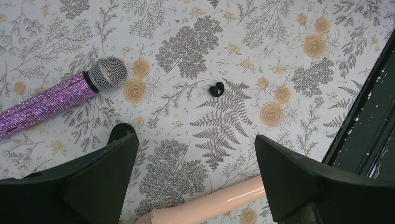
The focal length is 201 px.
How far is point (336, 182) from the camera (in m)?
0.063
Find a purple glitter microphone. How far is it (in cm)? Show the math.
Location: (47, 105)
Endpoints: (54, 85), (65, 109)
Size in pixels = sqrt((65 - 54)^2 + (109 - 85)^2) = 26 px
Actual size ≈ 3.9 cm
Depth = focal length * actual size / size in pixels = 201 * 3.9 / 26 = 30.1 cm
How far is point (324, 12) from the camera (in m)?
0.360
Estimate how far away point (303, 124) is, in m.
0.343
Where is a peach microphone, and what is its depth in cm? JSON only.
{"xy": [219, 200], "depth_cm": 30.0}
